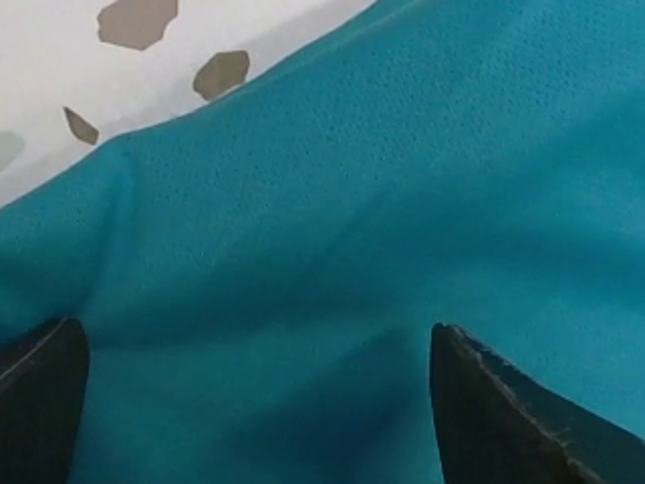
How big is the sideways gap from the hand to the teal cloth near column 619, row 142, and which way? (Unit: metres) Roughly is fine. Right: 0.07 metres.
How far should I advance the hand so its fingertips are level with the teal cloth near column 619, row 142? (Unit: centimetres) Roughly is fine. Approx. 3 centimetres.
